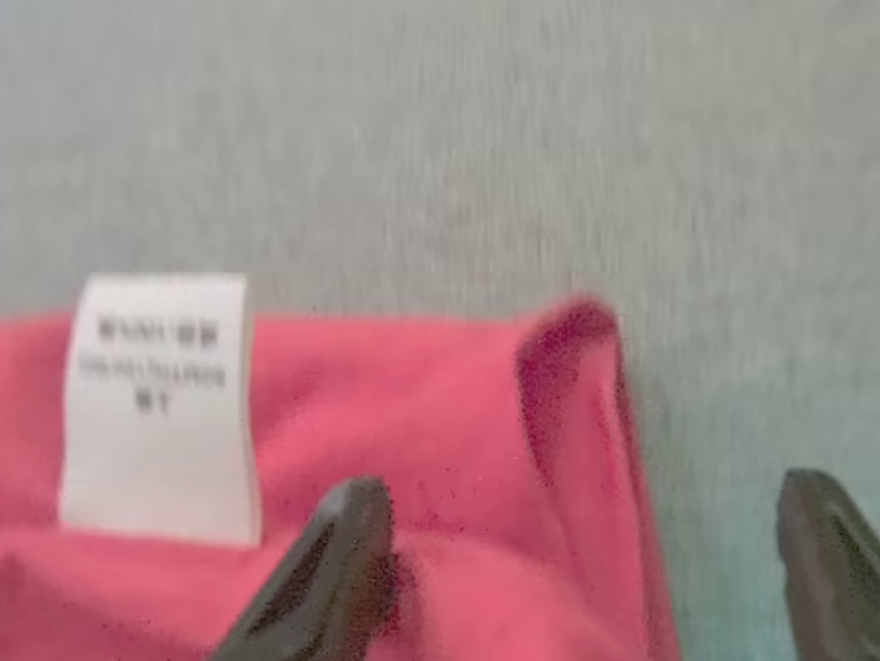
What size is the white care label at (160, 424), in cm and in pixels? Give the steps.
Physical size ≈ 3.2 cm
Endpoints: (160, 277), (160, 535)
Apparent size = 535 − 277 = 258 px
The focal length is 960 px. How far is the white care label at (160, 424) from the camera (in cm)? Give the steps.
Depth = focal length × physical size / apparent size = 960 × 3.2 / 258 = 11.9 cm
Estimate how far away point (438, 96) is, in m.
0.209
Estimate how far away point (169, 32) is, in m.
0.240
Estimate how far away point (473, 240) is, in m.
0.181
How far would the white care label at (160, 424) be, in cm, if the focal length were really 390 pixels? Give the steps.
Depth = focal length × physical size / apparent size = 390 × 3.2 / 258 = 4.8 cm
